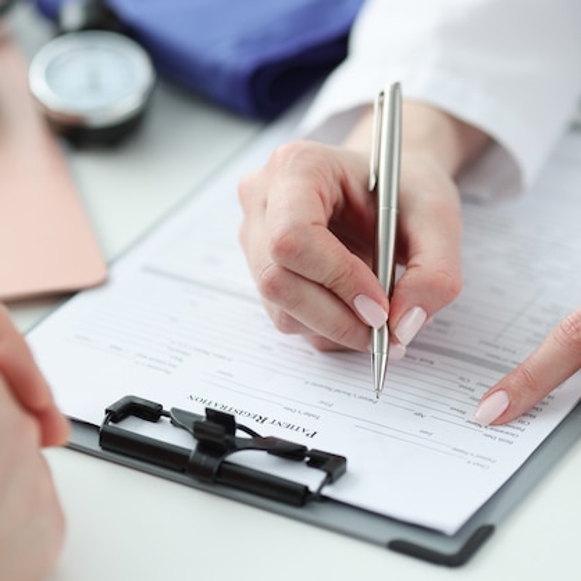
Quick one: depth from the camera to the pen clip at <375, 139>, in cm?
70.3 centimetres
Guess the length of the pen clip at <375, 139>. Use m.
0.041 metres
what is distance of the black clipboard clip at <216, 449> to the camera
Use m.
0.641 metres
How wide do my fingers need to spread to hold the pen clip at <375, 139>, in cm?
0.3 centimetres
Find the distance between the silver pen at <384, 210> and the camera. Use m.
0.693 metres
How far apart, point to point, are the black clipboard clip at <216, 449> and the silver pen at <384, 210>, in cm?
12.4 centimetres
